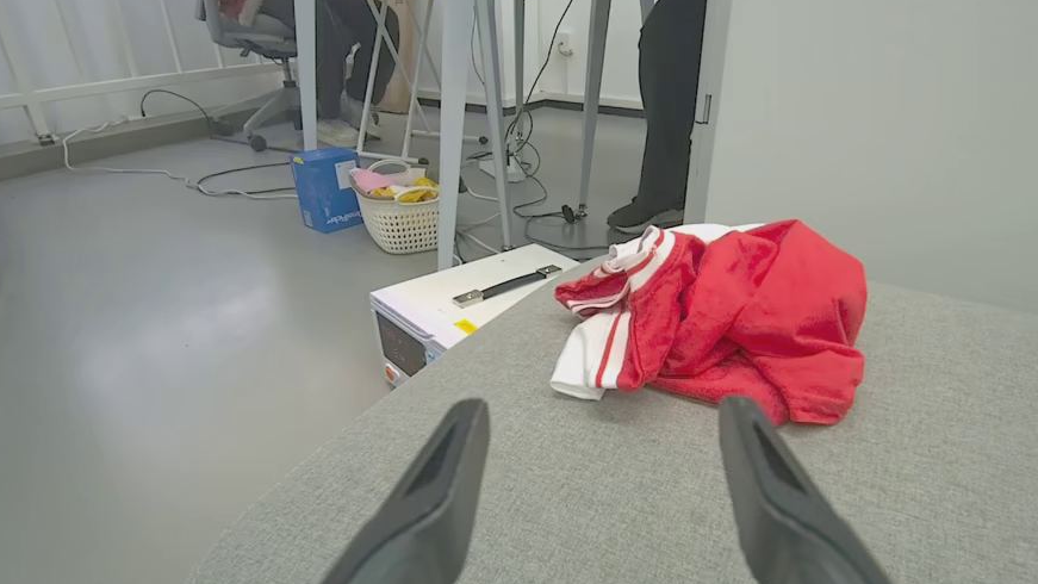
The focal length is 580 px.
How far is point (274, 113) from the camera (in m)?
2.157
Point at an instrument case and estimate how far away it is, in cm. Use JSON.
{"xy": [467, 296], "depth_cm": 82.8}
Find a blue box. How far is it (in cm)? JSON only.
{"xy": [324, 188], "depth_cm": 142.3}
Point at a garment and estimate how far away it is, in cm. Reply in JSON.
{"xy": [737, 312], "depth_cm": 31.5}
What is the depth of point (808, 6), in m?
0.585
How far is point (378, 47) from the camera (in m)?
1.998
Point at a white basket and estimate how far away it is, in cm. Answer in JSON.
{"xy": [402, 219], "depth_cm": 130.6}
